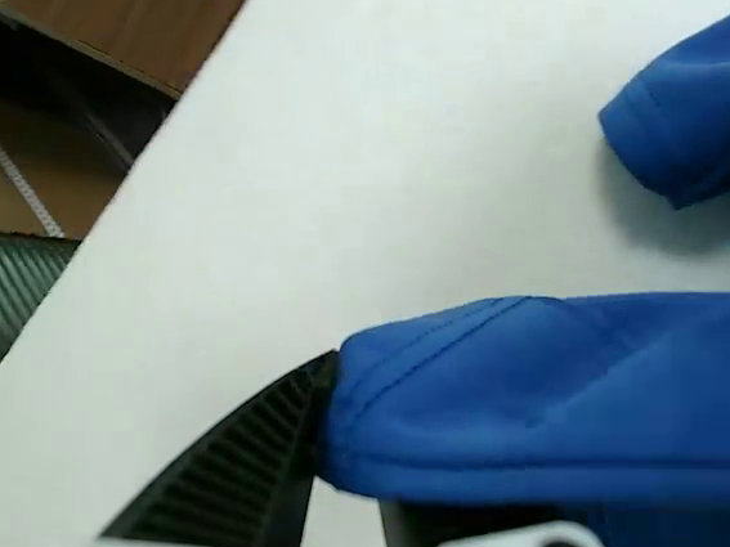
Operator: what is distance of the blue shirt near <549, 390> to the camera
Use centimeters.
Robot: 10.9 centimeters
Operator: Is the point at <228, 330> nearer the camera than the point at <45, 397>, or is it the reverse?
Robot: the point at <228, 330>
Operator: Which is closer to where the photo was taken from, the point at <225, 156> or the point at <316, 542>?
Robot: the point at <316, 542>
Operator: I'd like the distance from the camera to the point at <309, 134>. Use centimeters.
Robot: 27.6 centimeters
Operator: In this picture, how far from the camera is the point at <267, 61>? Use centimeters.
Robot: 29.2 centimeters
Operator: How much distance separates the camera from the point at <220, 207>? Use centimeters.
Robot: 29.4 centimeters
